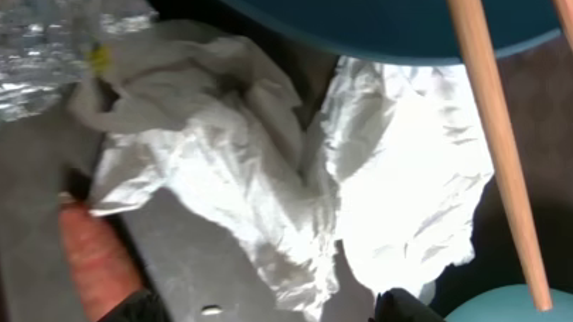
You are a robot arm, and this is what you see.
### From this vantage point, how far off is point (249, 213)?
5.7 inches.

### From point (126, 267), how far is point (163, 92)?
2.4 inches.

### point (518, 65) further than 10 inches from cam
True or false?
False.

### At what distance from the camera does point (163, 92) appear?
4.6 inches.

